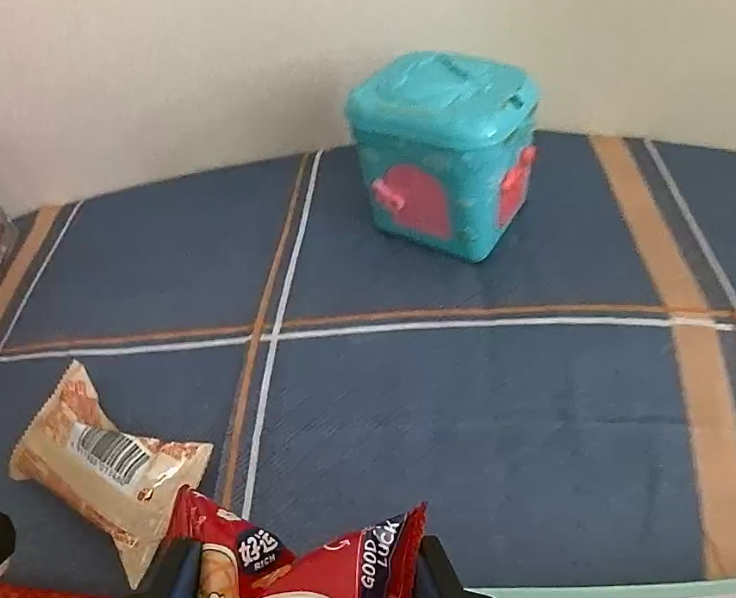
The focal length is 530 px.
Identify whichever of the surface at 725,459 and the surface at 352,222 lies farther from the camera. The surface at 352,222 is further away.
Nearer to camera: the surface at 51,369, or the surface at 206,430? Going with the surface at 206,430.
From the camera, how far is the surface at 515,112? The camera is 22.8cm from the surface at 515,112.
